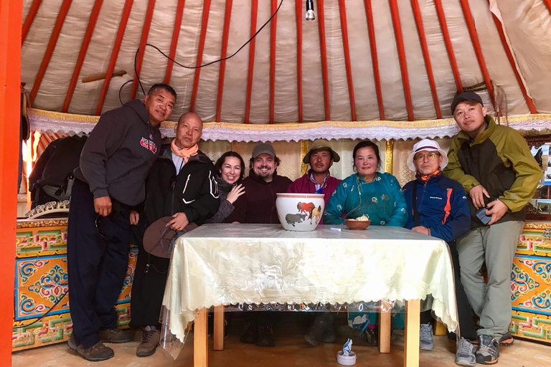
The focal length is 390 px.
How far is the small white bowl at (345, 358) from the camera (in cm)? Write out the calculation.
Opposite edges: (336, 358), (356, 358)
True size ≈ 10.7 cm
Apparent size = 356 - 336 = 20 px
Distance from the camera = focal length * true size / apparent size = 390 * 10.7 / 20 = 208.7 cm
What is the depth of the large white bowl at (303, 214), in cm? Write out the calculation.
Opposite edges: (276, 207), (324, 207)
True size ≈ 21.9 cm
Apparent size = 324 - 276 = 48 px
Distance from the camera = focal length * true size / apparent size = 390 * 21.9 / 48 = 177.9 cm
